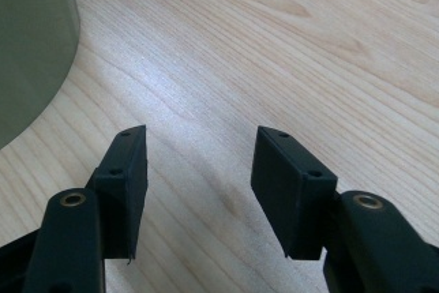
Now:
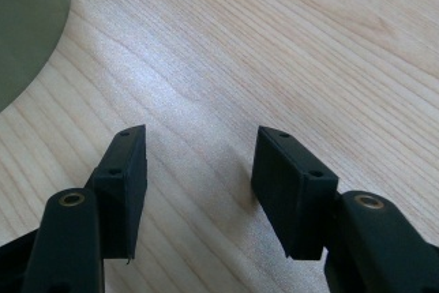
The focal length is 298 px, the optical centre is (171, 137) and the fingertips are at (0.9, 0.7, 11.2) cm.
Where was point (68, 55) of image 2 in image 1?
[78, 82]
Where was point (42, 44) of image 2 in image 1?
[55, 73]
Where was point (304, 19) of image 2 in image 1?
[287, 44]
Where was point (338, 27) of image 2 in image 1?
[319, 50]
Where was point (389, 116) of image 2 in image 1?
[366, 129]
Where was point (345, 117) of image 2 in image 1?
[326, 131]
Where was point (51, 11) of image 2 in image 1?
[62, 45]
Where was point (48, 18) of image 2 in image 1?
[60, 51]
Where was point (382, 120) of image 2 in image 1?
[360, 133]
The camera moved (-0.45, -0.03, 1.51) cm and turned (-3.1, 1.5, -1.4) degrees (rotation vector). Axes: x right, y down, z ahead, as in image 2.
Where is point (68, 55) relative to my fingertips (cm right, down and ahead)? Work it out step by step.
Match in image 1: (78, 82)
Lens distortion: small
Without the rotation = (78, 82) rotated by (3.1, -1.5, 1.4) degrees = (70, 62)
Disparity in y = 62 - 55 = 7 px, too small to triangulate
Depth ~ 12.8 cm
Right of the camera = (x - centre x) * depth / focal length = (68 - 171) * 12.8 / 298 = -4.4 cm
Down from the camera = (y - centre y) * depth / focal length = (55 - 137) * 12.8 / 298 = -3.5 cm
Offset = (right, down, depth) - fingertips = (-4.4, -3.5, 12.8) - (0.9, 0.7, 11.2) = (-5.3, -4.2, 1.6) cm
Between the fingers? no
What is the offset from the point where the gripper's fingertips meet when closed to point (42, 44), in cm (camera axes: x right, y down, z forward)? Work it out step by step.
Match in image 1: (55, 73)
Lens distortion: small
Without the rotation = (55, 73) rotated by (3.1, -1.5, 1.4) degrees = (46, 52)
Disparity in y = 52 - 44 = 8 px, too small to triangulate
Depth ~ 12.0 cm
Right of the camera = (x - centre x) * depth / focal length = (42 - 171) * 12.0 / 298 = -5.2 cm
Down from the camera = (y - centre y) * depth / focal length = (44 - 137) * 12.0 / 298 = -3.7 cm
Offset = (right, down, depth) - fingertips = (-5.2, -3.7, 12.0) - (0.9, 0.7, 11.2) = (-6.1, -4.4, 0.8) cm
Between the fingers? no
